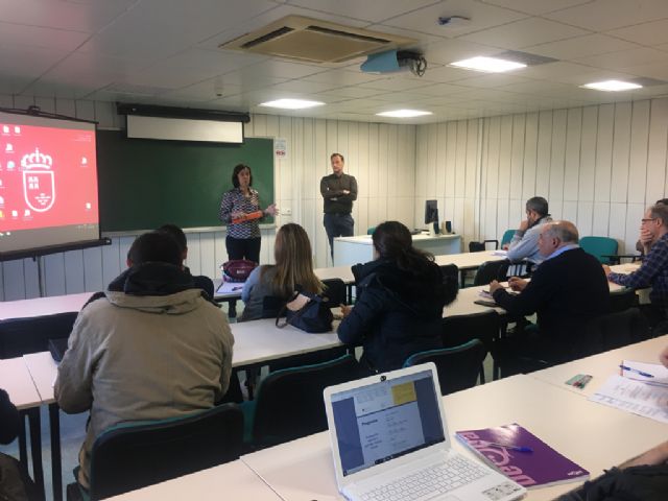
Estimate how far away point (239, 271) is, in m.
4.238
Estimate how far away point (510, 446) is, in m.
1.557
